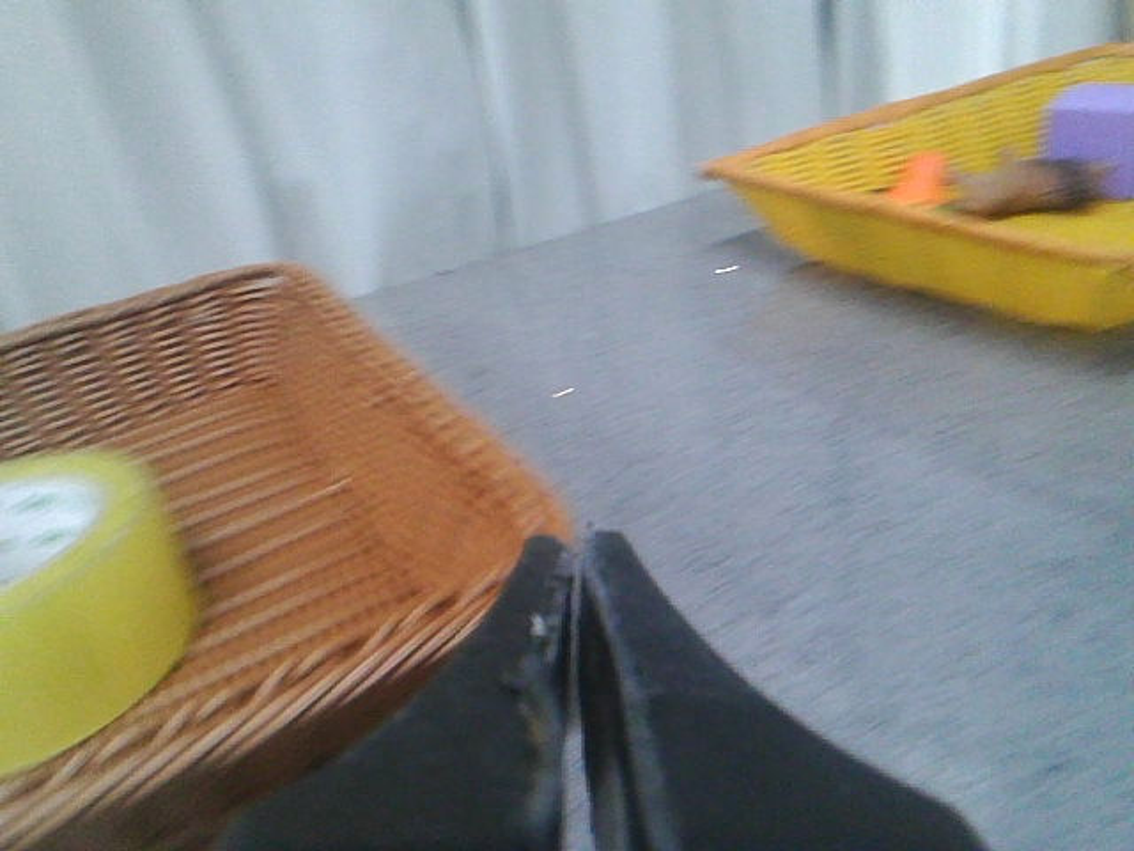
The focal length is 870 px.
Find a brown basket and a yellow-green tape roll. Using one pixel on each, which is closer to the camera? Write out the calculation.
Brown basket: pixel (357, 518), depth ≈ 34.1 cm
Yellow-green tape roll: pixel (96, 580), depth ≈ 25.5 cm
Depths: 25.5 < 34.1
Closer to the camera: yellow-green tape roll
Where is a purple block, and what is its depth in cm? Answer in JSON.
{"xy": [1092, 114], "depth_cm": 55.4}
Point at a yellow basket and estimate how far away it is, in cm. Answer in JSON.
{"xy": [1040, 266], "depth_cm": 38.2}
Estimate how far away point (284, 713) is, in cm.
18.8
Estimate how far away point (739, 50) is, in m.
0.721
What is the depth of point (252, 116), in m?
0.566
